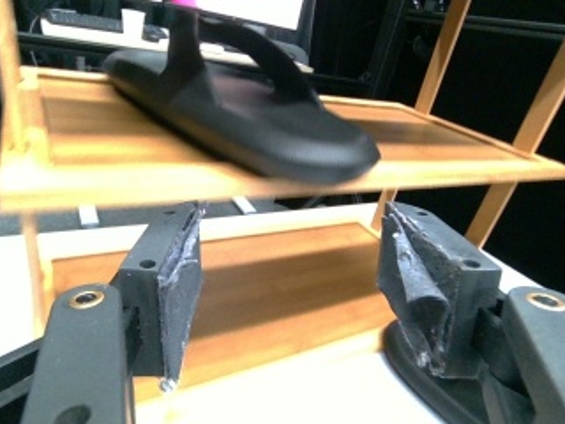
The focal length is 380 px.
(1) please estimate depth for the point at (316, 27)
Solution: About 56.9 inches
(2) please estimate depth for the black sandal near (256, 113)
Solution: About 7.8 inches
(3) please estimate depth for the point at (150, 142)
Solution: About 8.7 inches
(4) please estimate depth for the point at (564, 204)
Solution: About 41.0 inches
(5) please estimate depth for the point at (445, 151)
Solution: About 14.3 inches
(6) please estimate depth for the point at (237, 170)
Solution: About 7.9 inches
